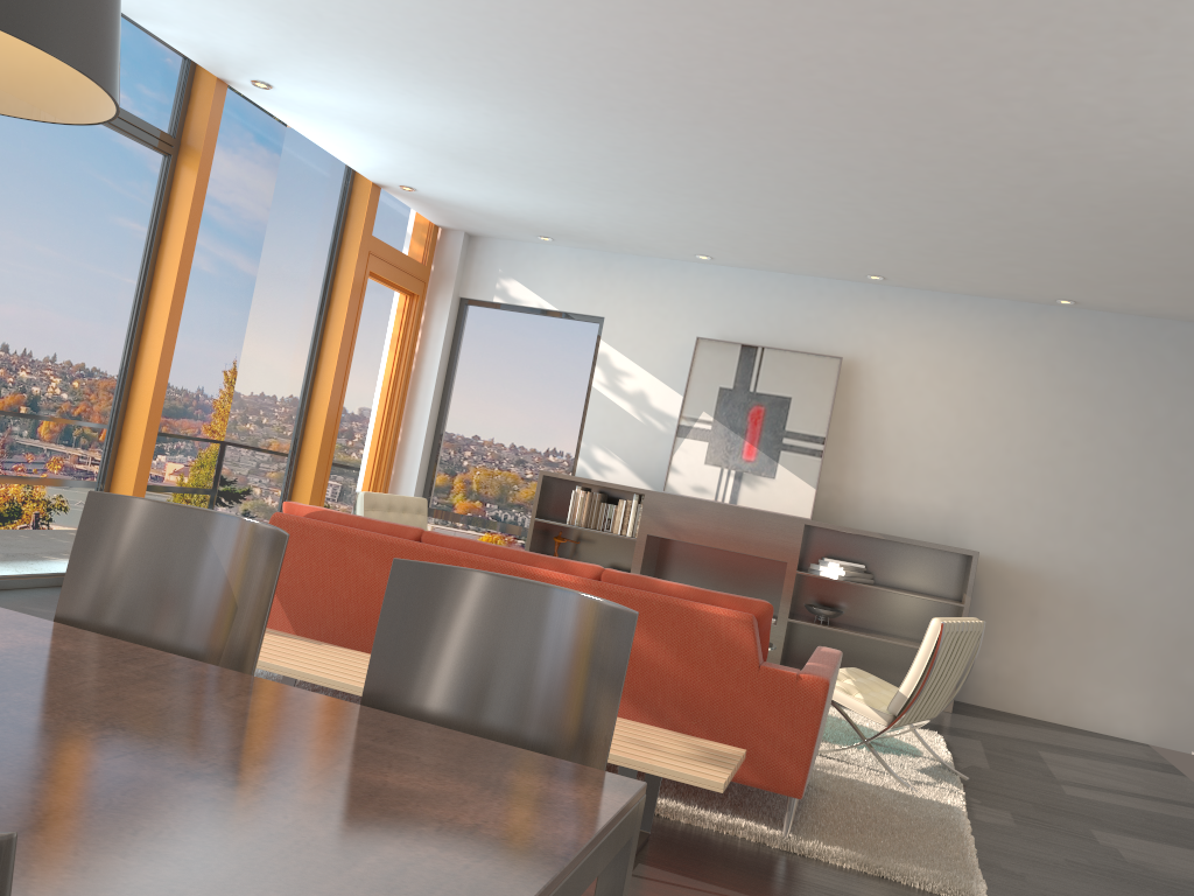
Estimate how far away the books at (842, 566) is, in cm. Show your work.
Edge pixels: (819, 561), (865, 570)
Physical size ≈ 35.9 cm
Size in pixels = √((865 − 819)² + (570 − 561)²) = 47 px
Focal length ≈ 1030 px
Distance = focal length × physical size / size in pixels = 1030 × 35.9 / 47 = 786.7 cm
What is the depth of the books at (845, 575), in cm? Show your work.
Edge pixels: (809, 568), (874, 578)
Physical size ≈ 49.4 cm
Size in pixels = √((874 − 809)² + (578 − 568)²) = 66 px
Distance = focal length × physical size / size in pixels = 1030 × 49.4 / 66 = 770.9 cm
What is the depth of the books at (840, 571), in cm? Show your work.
Edge pixels: (808, 568), (873, 577)
Physical size ≈ 49.7 cm
Size in pixels = √((873 − 808)² + (577 − 568)²) = 66 px
Distance = focal length × physical size / size in pixels = 1030 × 49.7 / 66 = 775.6 cm
